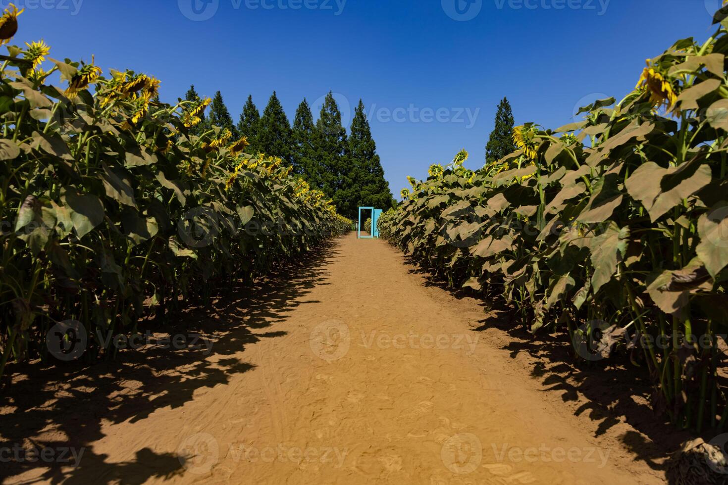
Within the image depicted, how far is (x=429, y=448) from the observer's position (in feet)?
7.39

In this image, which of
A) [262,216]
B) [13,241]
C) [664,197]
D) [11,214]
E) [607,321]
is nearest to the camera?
[664,197]

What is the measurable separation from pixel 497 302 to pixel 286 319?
119 inches

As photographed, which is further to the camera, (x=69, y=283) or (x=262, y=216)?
(x=262, y=216)

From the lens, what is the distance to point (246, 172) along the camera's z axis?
15.1 ft

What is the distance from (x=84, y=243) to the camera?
252 centimetres

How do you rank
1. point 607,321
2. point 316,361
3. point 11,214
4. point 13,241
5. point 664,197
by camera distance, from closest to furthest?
point 664,197, point 13,241, point 11,214, point 607,321, point 316,361

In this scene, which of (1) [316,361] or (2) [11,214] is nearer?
(2) [11,214]

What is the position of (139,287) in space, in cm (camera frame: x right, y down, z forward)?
(-172, 35, 295)

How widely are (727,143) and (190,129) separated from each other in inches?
202

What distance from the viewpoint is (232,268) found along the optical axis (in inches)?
245

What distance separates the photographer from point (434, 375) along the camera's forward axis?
10.8ft

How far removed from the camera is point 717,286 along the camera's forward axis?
1.78m

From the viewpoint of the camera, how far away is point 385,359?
12.0 feet

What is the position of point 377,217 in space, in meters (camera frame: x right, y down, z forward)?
(1.20, -2.29, 35.19)

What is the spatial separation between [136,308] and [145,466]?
1297 millimetres

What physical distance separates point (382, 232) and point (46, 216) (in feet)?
89.5

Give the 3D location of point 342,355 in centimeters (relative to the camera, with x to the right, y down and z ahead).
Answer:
(-21, 110, 376)

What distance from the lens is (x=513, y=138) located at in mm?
3287

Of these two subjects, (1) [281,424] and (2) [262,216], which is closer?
(1) [281,424]

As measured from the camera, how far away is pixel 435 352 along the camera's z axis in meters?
3.88

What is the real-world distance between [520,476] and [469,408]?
73cm

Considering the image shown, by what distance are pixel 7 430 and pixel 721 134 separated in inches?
161
